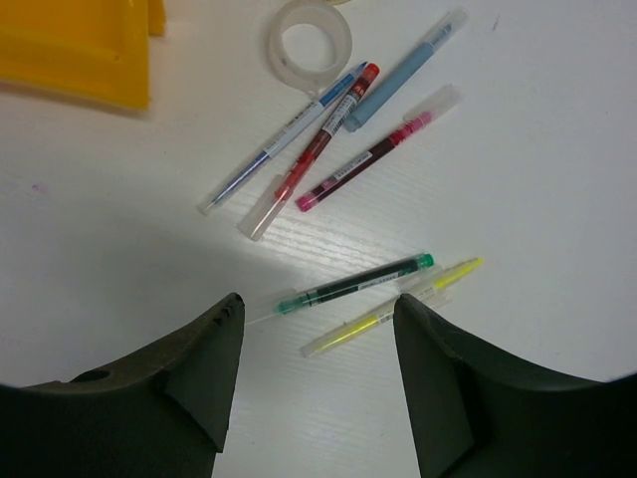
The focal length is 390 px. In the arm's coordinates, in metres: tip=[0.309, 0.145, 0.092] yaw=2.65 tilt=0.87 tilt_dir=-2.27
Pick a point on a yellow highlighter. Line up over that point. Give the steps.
Yellow highlighter: pixel (430, 291)
Spot straight below the gripper: (282, 279)
Error right in the picture ≈ 0.103 m
Error up in the picture ≈ -0.012 m
Picture right, in the arm's axes = (cos(yaw), sin(yaw)) = (cos(2.65), sin(2.65)) = (-0.882, 0.472)
Picture up, in the arm's axes = (-sin(yaw), cos(yaw)) = (-0.472, -0.882)
Move = error right × picture right + error up × picture up = 0.103 × (-0.882, 0.472) + (-0.012) × (-0.472, -0.882) = (-0.085, 0.059) m
Target = tip + move = (0.309, 0.145) + (-0.085, 0.059) = (0.224, 0.204) m
Distance to move = √((-0.085)² + 0.059²) = 0.103 m
Already lined up (within 0.02 m)? 0.103 ≥ 0.02, so no
